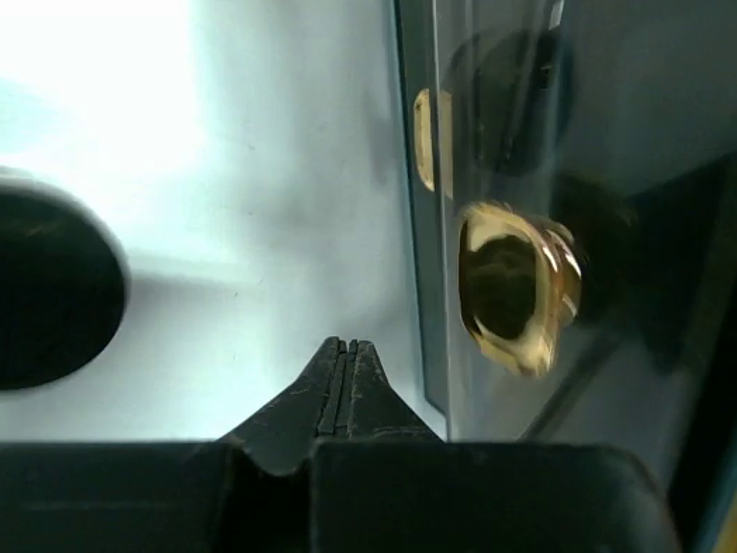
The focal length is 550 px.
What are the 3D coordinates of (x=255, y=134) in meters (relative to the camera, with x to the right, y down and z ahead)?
(-0.042, -0.052, 0.204)

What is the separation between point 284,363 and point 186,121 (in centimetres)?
11.6

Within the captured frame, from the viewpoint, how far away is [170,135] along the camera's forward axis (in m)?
0.19

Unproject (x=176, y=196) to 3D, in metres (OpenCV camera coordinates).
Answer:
(-0.068, -0.028, 0.195)

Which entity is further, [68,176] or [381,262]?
[381,262]

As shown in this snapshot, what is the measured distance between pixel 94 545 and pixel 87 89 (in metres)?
0.17

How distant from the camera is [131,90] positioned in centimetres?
17.4

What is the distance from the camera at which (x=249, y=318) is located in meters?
0.23

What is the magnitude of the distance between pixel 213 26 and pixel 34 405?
0.14 metres

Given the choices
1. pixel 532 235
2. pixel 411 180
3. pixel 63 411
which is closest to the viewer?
pixel 532 235

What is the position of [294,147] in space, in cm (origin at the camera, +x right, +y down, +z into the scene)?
(-2.9, -5.0, 21.6)

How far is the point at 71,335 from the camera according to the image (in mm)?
165

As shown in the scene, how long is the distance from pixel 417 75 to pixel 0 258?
0.508 ft

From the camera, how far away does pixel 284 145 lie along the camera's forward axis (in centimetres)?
21.3

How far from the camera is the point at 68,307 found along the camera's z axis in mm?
161

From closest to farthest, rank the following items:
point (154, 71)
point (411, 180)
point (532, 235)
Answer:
point (532, 235) < point (154, 71) < point (411, 180)

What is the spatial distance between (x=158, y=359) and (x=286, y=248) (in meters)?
0.07

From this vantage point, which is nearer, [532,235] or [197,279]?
[532,235]

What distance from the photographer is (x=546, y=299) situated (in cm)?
11.3

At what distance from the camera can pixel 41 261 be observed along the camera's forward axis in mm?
152

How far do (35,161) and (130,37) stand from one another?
0.05 m

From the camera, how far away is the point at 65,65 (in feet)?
0.53

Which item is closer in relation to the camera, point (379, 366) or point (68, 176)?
point (379, 366)
